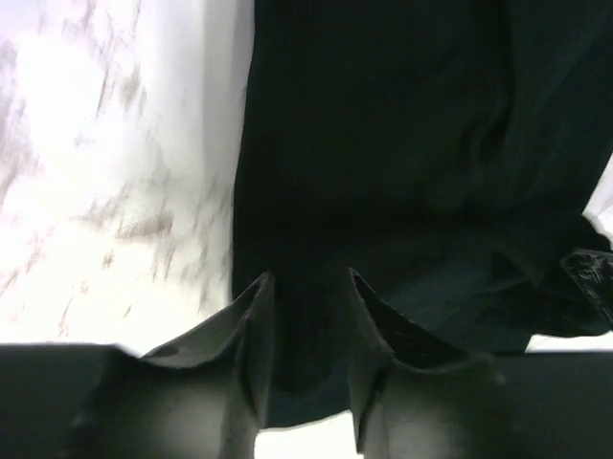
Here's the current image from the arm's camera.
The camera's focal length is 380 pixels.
What's the camera depth reading for the black cloth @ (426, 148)? Reply in plain English.
Around 180 mm.
Which way to the black cloth from the tool tip, left or right? Reply in plain English.
The answer is right.
